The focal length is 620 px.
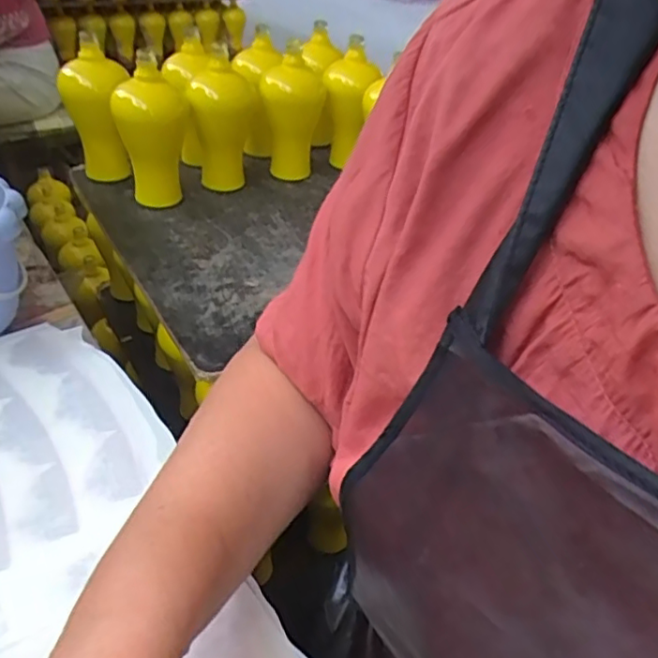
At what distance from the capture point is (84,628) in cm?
22.1

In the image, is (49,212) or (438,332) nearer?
(438,332)

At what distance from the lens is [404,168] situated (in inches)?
9.76

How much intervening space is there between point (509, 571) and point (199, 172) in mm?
1034

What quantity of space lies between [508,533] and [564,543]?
1.9cm

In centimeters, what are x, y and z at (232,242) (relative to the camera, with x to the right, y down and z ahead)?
(-13.8, -12.4, 88.2)

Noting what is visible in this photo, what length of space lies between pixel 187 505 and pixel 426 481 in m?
0.109

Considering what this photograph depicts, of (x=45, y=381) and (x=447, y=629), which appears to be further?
(x=45, y=381)

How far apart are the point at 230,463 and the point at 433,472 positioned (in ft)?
0.363

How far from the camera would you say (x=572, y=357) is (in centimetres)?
21.0

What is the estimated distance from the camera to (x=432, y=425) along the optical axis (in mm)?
242

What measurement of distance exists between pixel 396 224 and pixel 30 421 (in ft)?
1.173

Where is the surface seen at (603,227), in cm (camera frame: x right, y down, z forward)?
(8.9, -3.3, 20.0)

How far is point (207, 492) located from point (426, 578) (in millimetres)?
107

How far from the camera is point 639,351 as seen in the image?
0.189 meters

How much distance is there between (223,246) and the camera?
874 millimetres

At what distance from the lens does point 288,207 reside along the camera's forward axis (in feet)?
3.237

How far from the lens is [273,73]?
38.61 inches

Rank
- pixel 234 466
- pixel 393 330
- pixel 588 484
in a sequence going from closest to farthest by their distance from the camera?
pixel 588 484 < pixel 393 330 < pixel 234 466

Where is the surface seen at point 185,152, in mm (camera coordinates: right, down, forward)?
(-241, -296, 1032)

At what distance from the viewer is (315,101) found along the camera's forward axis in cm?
104.0

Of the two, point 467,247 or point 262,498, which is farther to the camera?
point 262,498

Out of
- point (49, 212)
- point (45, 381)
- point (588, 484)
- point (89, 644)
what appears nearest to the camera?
point (588, 484)
